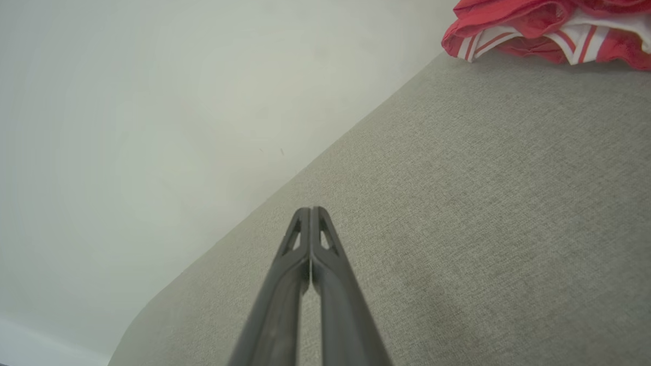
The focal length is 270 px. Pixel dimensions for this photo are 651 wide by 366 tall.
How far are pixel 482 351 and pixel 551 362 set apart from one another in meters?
0.03

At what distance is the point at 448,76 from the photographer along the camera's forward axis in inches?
14.64

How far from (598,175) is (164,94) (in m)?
0.66

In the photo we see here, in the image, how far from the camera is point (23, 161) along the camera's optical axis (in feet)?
1.88

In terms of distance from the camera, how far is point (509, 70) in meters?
0.29

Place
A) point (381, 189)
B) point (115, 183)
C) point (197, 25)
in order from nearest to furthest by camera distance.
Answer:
1. point (381, 189)
2. point (197, 25)
3. point (115, 183)

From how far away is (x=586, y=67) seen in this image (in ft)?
0.73

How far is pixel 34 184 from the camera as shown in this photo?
596 mm

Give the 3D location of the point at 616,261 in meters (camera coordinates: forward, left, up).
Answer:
(0.127, -0.145, -0.038)

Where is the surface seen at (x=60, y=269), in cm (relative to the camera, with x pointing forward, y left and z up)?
(69.8, 74.9, -24.2)

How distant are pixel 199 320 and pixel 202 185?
0.37 m

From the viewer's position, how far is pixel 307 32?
1.759 ft

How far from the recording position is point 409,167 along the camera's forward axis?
0.917 ft

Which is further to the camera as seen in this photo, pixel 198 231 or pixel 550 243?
pixel 198 231

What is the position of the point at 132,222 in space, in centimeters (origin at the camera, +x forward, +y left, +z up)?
(66.3, 49.5, -10.1)

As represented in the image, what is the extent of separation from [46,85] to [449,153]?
2.426 ft

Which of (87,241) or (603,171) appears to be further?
(87,241)

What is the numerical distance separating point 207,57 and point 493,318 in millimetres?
600

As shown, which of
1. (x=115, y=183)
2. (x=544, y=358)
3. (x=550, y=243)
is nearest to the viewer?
(x=544, y=358)

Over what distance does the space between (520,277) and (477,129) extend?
0.15 m

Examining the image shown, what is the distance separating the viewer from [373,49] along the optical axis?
1.835ft

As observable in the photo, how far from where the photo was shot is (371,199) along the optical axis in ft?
0.92

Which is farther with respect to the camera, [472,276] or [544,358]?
[472,276]
